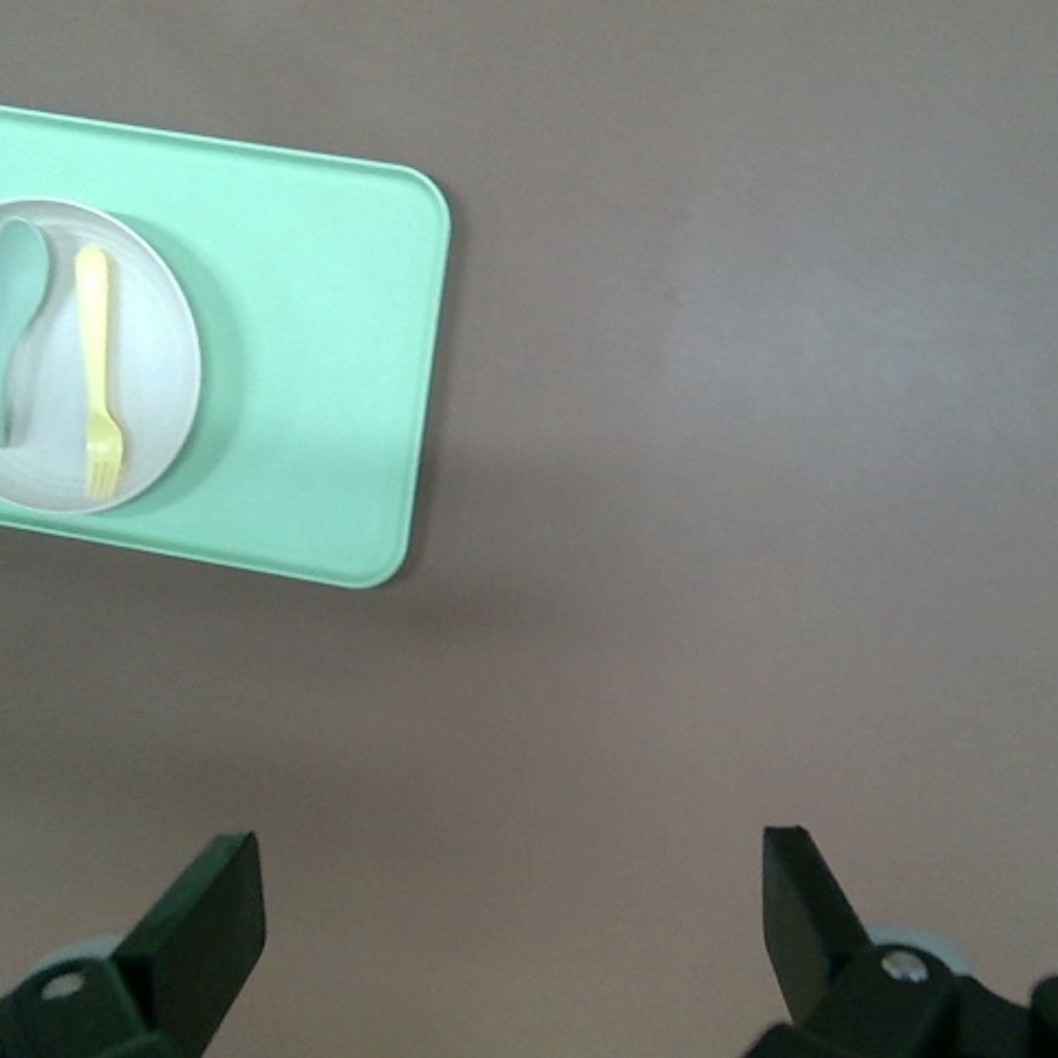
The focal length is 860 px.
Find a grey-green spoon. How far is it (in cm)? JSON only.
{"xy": [23, 254], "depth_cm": 52.4}
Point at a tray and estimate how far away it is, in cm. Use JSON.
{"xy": [307, 258], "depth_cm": 53.3}
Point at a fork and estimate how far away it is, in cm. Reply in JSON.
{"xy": [91, 263], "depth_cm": 53.3}
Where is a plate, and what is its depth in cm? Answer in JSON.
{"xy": [155, 358], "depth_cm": 54.7}
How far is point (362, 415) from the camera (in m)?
0.55
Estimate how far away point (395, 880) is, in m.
0.59
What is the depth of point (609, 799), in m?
0.57
